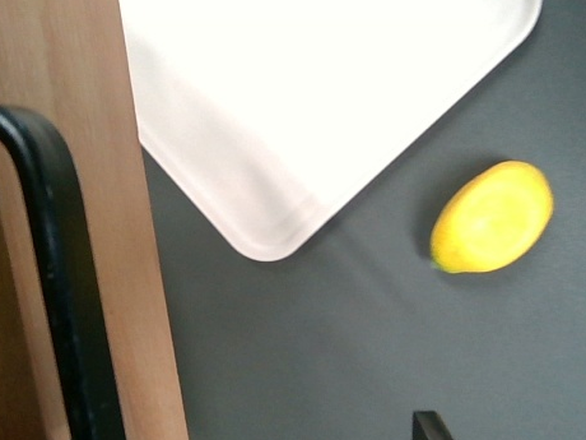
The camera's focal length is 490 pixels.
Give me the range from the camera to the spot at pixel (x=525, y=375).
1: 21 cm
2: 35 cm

2

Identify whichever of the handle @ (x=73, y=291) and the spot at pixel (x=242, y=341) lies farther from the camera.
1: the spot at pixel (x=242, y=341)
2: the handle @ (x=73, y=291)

1

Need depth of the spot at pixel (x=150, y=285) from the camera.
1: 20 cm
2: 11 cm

1

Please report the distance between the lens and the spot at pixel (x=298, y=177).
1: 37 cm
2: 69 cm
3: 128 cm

1

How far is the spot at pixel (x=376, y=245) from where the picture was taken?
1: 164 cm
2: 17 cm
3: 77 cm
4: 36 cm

4

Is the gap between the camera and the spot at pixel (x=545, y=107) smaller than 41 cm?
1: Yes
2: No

1

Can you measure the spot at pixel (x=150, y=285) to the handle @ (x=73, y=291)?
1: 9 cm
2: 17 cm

1

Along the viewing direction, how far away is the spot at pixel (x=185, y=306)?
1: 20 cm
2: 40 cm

2

